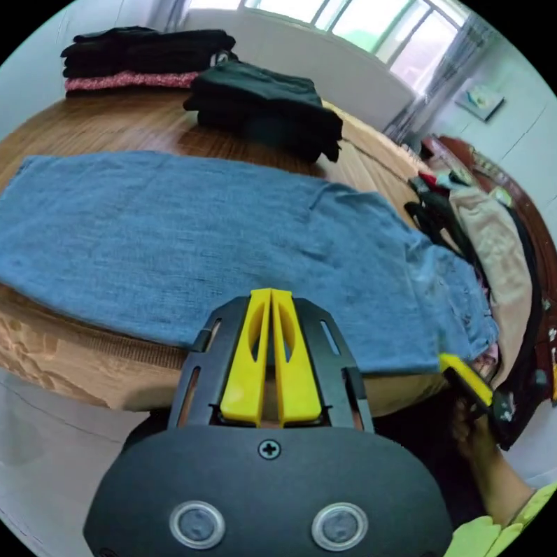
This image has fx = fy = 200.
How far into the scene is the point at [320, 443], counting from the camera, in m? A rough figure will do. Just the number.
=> 0.04
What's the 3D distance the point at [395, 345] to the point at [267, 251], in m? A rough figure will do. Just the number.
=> 0.23
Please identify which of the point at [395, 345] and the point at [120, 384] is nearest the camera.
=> point at [120, 384]
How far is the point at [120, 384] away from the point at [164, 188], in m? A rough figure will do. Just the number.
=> 0.25
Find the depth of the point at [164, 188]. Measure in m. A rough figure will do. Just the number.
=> 0.24
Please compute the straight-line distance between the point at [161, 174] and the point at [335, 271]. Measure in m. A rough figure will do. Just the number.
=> 0.30
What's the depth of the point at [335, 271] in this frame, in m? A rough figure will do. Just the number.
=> 0.28
